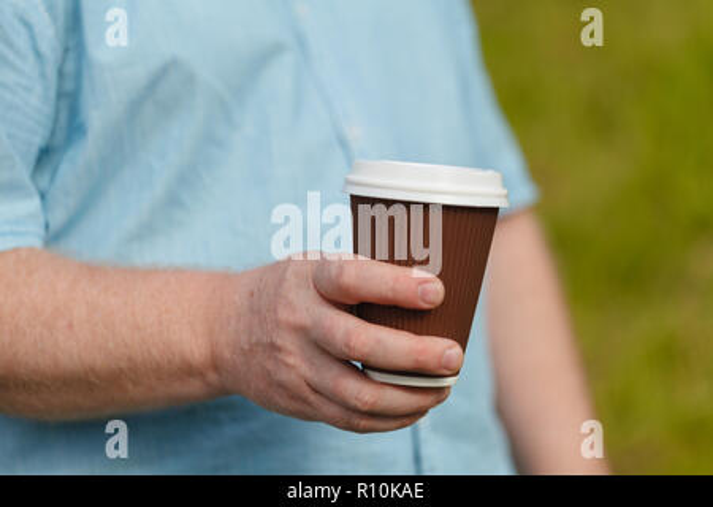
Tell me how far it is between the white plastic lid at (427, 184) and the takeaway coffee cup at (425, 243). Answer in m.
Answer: 0.033 m
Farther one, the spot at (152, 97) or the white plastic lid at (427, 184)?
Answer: the spot at (152, 97)
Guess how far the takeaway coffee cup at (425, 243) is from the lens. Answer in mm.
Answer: 795 mm
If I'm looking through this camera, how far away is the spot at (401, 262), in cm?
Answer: 79.8 cm
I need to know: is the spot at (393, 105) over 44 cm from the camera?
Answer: yep
